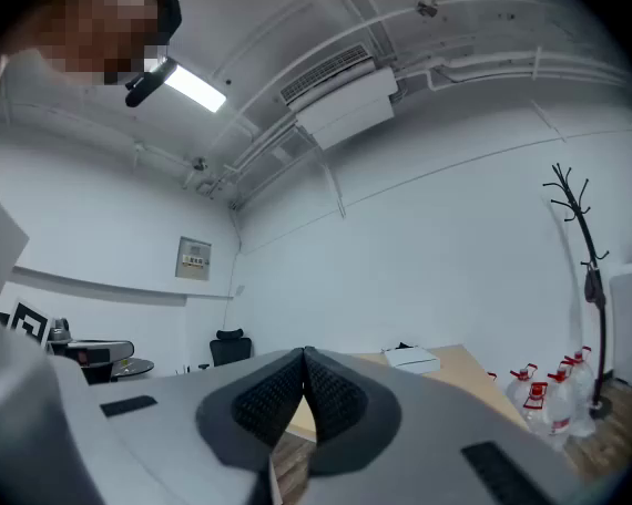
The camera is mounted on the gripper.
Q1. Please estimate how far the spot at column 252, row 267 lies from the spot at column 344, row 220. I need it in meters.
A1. Around 1.424 m

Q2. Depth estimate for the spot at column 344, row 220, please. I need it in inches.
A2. Around 64.2 in

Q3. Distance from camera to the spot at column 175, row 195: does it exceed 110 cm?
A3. Yes

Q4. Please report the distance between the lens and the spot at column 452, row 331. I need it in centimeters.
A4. Around 93.8 cm

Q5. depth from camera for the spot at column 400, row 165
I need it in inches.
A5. Around 56.5 in

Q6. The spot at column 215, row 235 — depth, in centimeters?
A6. Around 222.3 cm

